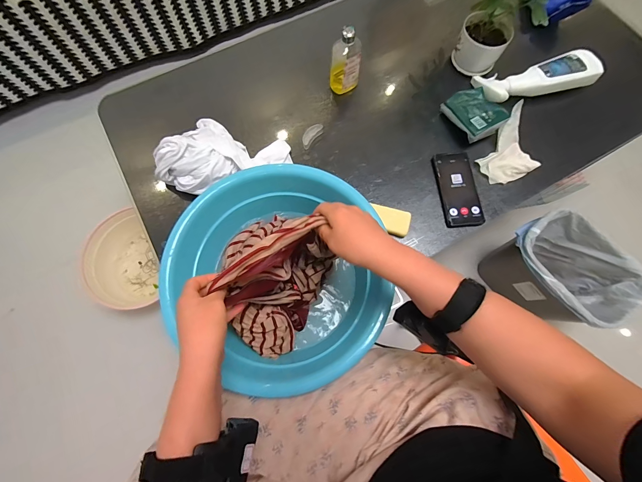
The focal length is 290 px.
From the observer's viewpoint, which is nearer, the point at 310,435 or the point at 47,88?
the point at 310,435

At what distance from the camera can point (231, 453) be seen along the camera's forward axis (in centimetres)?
29.9

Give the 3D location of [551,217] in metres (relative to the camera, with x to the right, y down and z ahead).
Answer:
(0.615, -0.063, 0.785)

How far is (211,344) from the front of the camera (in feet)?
1.001

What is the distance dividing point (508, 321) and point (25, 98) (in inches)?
66.32

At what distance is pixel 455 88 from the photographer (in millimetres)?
715

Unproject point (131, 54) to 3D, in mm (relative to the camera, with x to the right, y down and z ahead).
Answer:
(-752, -737, 1166)

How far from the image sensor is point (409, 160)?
2.115ft

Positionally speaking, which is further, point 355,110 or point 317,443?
point 355,110

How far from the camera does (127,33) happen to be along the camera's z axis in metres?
1.111

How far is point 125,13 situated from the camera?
1031 mm

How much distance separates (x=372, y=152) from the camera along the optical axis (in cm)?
65.5

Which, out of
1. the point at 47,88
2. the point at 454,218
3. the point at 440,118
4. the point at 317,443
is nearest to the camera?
the point at 317,443

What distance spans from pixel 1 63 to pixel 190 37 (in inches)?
25.03

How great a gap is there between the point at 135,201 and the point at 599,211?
191.8 cm

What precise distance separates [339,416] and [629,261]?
0.866m

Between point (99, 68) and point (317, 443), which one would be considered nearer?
point (317, 443)

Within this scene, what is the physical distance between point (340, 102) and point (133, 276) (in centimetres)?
88.8

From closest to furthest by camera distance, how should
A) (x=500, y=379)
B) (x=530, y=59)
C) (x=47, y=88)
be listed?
1. (x=500, y=379)
2. (x=530, y=59)
3. (x=47, y=88)

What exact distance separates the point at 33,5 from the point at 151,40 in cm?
33.4

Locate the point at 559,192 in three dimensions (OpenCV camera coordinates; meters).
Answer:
(0.671, -0.135, 0.828)

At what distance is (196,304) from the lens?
1.084 feet

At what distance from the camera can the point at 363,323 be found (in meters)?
0.445
